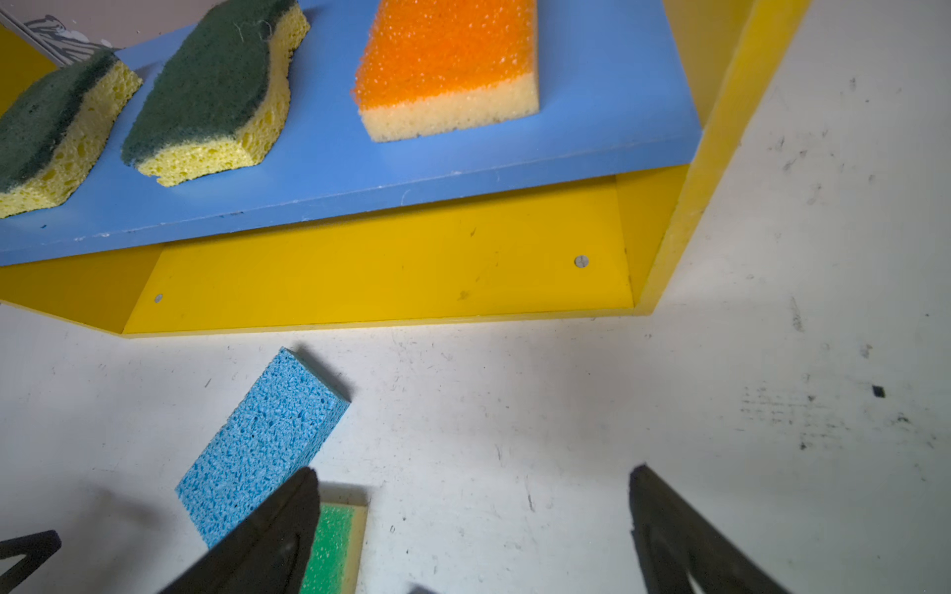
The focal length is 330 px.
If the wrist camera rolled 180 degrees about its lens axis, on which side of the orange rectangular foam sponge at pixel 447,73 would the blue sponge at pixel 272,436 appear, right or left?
right

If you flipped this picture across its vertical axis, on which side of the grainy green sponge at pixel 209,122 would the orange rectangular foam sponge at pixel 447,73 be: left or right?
left

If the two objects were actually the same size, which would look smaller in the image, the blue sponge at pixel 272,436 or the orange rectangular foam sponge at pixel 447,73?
the blue sponge

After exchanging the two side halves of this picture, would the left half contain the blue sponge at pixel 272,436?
no

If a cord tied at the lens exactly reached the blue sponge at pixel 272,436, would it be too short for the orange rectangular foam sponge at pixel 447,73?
no

